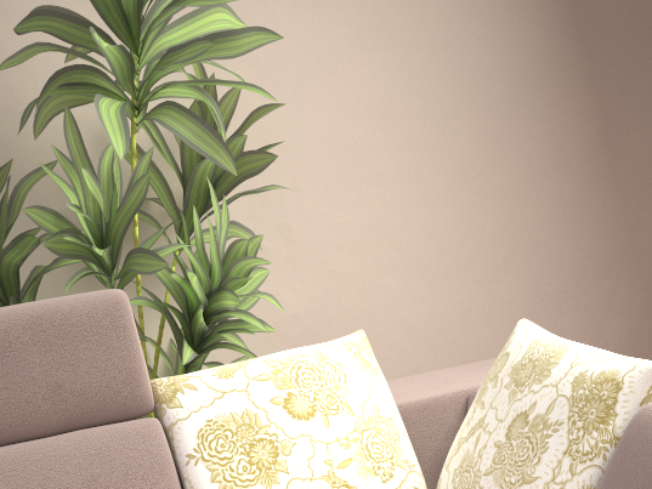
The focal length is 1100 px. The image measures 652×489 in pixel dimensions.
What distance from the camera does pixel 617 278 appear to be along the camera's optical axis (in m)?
3.78

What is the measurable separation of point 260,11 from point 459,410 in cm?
134

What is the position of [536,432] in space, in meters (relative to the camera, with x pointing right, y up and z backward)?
(0.38, -0.33, -1.99)

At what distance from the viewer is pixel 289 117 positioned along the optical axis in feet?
11.0

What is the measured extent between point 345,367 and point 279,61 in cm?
123

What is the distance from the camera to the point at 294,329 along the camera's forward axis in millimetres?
3386

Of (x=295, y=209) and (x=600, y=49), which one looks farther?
(x=600, y=49)

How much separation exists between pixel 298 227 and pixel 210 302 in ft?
2.30

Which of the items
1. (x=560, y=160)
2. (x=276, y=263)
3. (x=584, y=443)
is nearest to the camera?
(x=584, y=443)

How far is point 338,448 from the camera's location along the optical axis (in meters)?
2.24

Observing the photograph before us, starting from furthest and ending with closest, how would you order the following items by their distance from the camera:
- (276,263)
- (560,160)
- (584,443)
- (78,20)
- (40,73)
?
(560,160) → (276,263) → (40,73) → (78,20) → (584,443)

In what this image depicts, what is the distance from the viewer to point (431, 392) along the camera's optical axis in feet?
8.48

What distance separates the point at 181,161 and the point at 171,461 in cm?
95

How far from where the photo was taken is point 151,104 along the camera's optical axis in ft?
10.6

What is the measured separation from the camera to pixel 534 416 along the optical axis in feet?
6.59

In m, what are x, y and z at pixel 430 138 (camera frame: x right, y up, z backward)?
(0.31, 0.29, -3.52)

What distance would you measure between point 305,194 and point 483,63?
670 mm

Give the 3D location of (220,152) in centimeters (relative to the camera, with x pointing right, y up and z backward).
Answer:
(-22, 18, -249)

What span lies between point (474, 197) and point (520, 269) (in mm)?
281

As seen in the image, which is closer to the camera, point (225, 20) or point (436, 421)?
point (436, 421)

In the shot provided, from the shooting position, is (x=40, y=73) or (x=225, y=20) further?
(x=40, y=73)

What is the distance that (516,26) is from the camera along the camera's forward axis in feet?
11.8

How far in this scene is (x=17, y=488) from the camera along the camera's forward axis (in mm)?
2098
